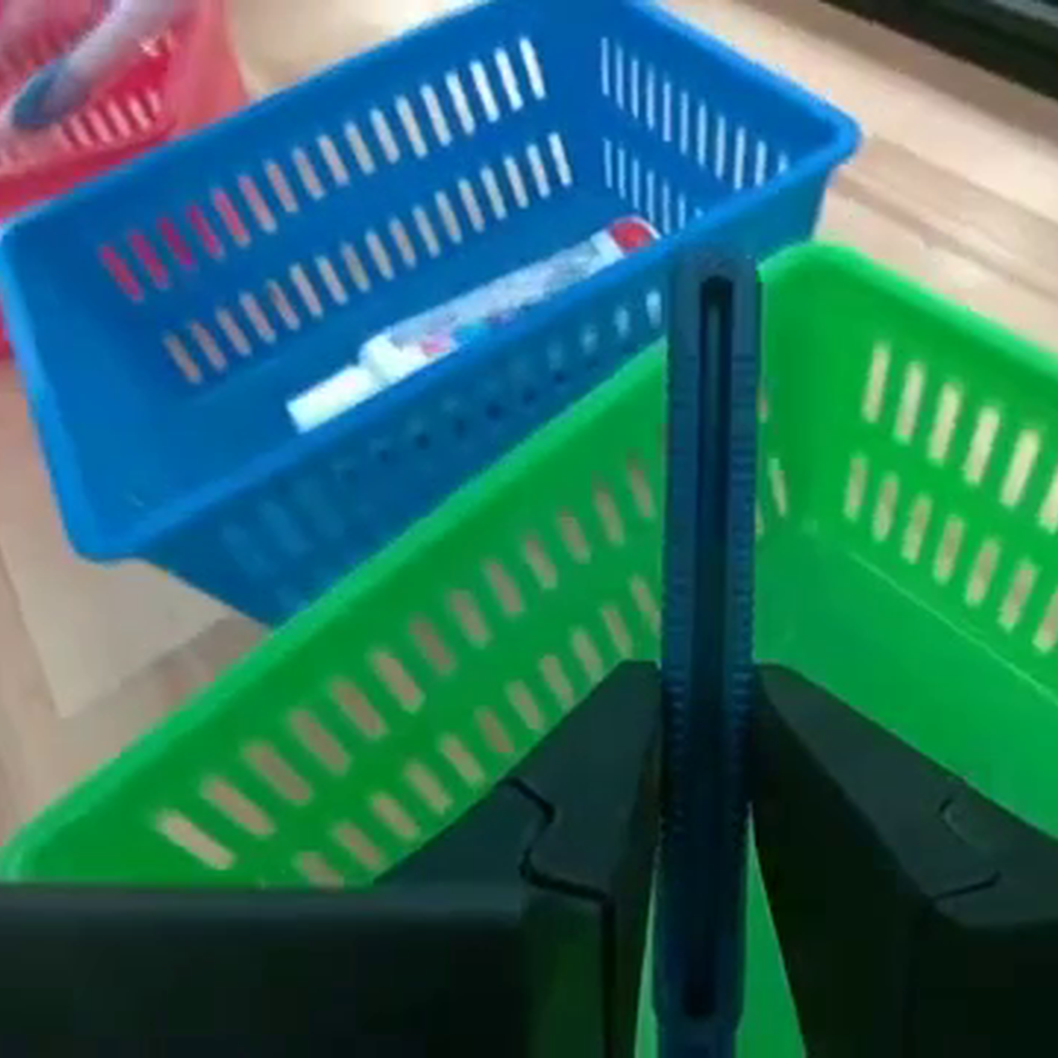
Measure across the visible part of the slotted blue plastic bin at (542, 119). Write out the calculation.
Actual size: about 15.0 cm
Edge pixels: (52, 464), (816, 101)
Size in pixels = sqrt((816 - 52)^2 + (464 - 101)^2) = 846 px
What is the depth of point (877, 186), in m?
0.253
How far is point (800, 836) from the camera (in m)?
0.081
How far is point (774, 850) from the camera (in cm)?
8.9
